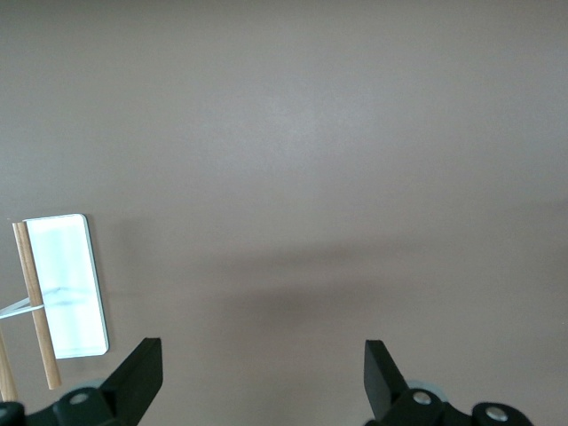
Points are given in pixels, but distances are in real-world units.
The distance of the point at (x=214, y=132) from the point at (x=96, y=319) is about 36.5 cm.
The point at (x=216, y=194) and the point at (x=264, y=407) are 36.7 cm apart.
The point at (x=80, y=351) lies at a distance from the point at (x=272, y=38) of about 59.6 cm.
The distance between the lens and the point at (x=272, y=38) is 51.2 cm.
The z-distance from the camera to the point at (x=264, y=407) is 57.8 cm.
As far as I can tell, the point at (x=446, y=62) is 50.5 cm from the camera.
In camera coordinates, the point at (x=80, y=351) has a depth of 57.5 cm.
